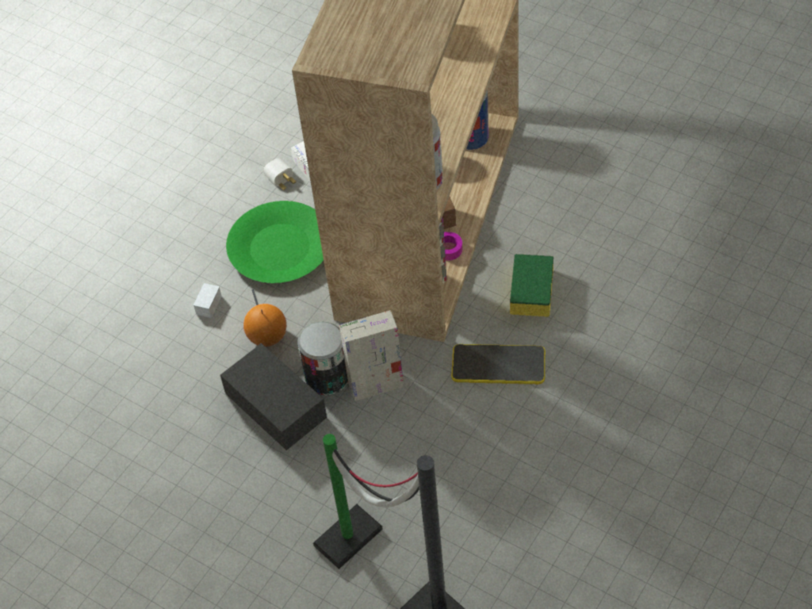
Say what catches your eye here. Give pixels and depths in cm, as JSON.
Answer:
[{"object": "block", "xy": [207, 300], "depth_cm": 250.0}, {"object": "box", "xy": [273, 396], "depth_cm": 234.0}]

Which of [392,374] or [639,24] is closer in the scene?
[392,374]

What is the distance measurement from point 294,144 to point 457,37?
43.4 centimetres

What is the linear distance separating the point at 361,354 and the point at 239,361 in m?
0.218

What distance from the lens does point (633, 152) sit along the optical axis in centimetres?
267.9

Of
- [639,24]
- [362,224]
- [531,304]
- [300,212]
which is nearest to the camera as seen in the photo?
[362,224]

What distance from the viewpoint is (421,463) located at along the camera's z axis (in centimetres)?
179.5

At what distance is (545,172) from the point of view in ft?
8.738

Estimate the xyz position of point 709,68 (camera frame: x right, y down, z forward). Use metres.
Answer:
(0.574, -0.446, 2.795)

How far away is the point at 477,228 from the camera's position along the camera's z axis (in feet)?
8.458

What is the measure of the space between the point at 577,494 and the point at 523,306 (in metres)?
0.350

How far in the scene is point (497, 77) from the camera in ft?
8.733

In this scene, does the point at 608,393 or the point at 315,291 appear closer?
the point at 608,393

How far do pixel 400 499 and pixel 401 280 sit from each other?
0.507 metres

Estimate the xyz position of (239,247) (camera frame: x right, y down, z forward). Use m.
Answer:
(-0.292, -0.099, 2.585)

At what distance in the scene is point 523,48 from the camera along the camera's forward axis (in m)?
2.857

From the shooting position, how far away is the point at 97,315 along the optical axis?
2.530 m

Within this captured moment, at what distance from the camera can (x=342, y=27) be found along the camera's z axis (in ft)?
6.805
